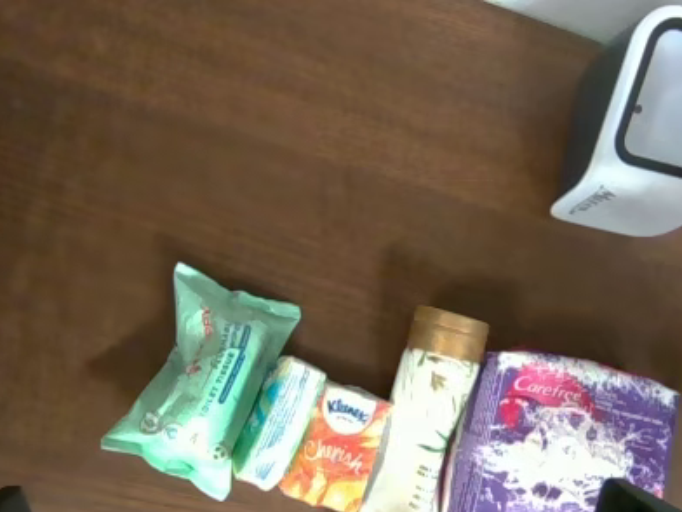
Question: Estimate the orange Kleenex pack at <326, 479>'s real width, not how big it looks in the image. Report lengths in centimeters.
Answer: I'd put it at 5 centimeters.

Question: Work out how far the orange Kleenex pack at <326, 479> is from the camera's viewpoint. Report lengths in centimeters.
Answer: Maybe 35 centimeters.

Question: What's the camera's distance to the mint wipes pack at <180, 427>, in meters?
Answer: The depth is 0.32 meters.

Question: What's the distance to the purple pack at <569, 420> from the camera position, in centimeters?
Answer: Around 34 centimeters.

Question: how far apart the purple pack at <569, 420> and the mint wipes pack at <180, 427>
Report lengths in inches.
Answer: 9 inches or so.

